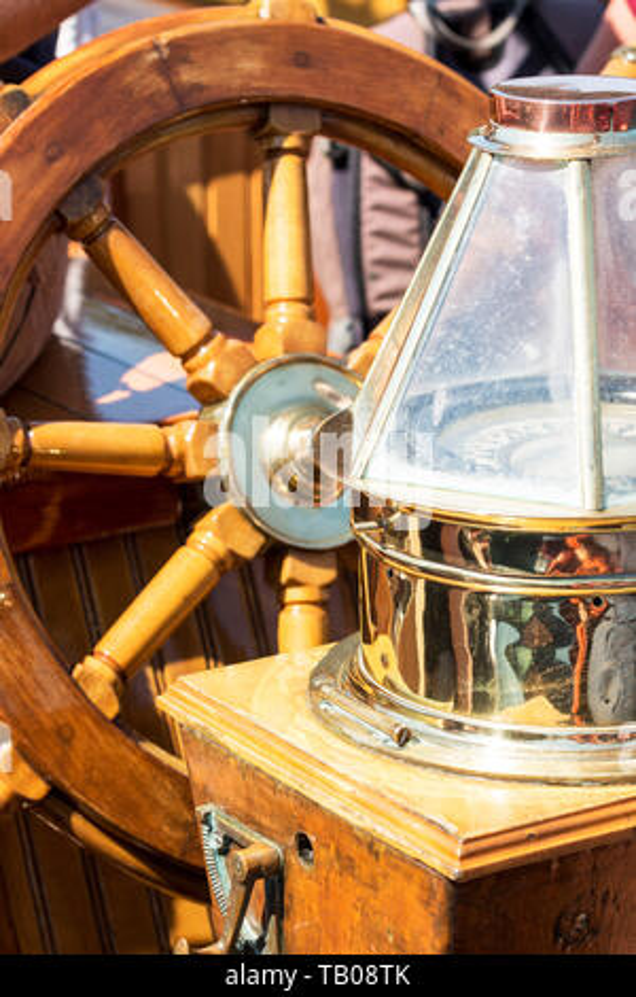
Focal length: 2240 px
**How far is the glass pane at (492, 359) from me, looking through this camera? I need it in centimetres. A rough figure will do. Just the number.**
126

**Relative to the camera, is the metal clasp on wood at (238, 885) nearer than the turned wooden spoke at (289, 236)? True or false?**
true

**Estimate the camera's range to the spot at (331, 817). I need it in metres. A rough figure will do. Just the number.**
1.21

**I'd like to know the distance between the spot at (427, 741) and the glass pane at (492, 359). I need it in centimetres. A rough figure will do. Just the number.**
22

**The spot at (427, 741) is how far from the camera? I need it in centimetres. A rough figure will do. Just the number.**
124

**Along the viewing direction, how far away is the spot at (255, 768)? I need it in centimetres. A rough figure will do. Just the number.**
127

